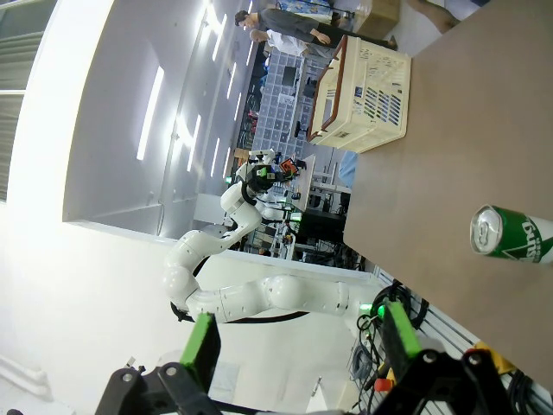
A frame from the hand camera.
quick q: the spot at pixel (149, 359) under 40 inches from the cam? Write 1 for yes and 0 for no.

0

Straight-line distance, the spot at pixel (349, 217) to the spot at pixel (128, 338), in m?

1.749 meters

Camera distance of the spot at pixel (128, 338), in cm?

190.0 centimeters

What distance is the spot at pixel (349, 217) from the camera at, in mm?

1125 millimeters

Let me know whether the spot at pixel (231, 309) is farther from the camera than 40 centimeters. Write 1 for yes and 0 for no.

1

